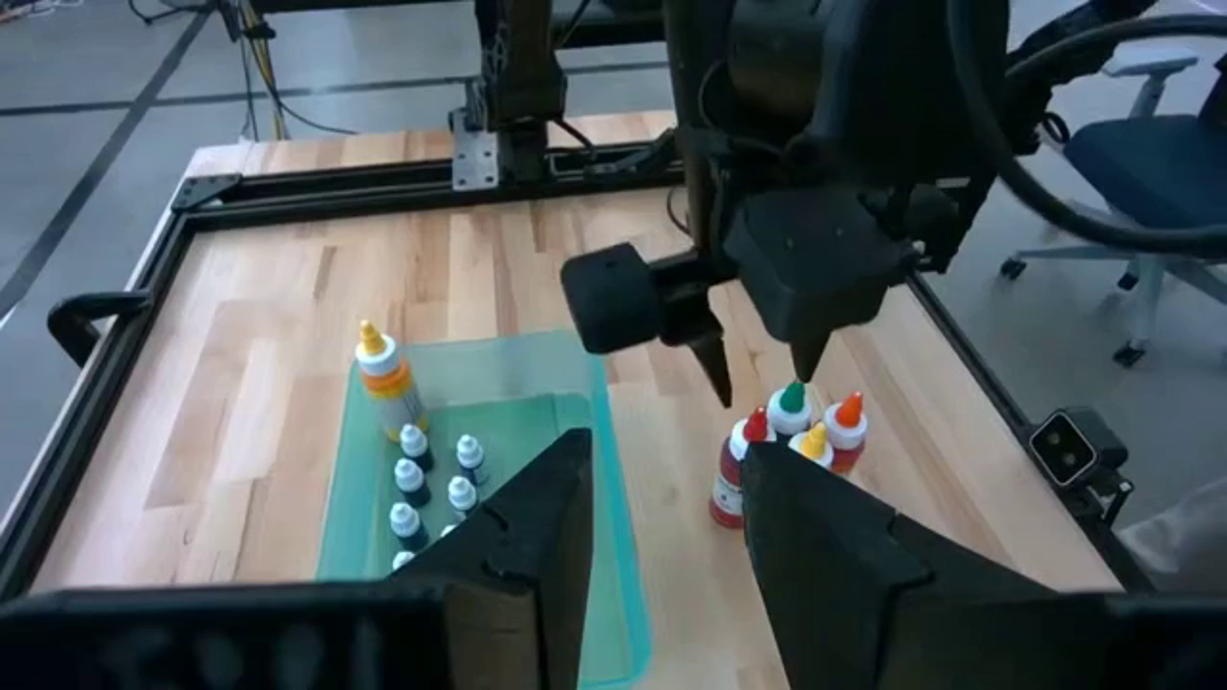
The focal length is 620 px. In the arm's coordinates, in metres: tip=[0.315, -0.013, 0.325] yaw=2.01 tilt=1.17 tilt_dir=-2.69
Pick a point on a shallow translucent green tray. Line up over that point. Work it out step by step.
Shallow translucent green tray: pixel (495, 374)
Spot straight below the gripper: below the image
Error right in the image ≈ -0.124 m
Error up in the image ≈ 0.310 m
Image right, in the arm's axes = (cos(yaw), sin(yaw)) = (cos(2.01), sin(2.01)) = (-0.425, 0.905)
Image up, in the arm's axes = (-sin(yaw), cos(yaw)) = (-0.905, -0.425)
Move = error right · image right + error up · image up = -0.124 · (-0.425, 0.905) + 0.310 · (-0.905, -0.425) = (-0.228, -0.244) m
Target = tip + move = (0.315, -0.013) + (-0.228, -0.244) = (0.087, -0.257) m
Length of the move = √((-0.228)² + (-0.244)²) = 0.334 m
Lined up before moving (within 0.02 m)? 0.334 ≥ 0.02, so no
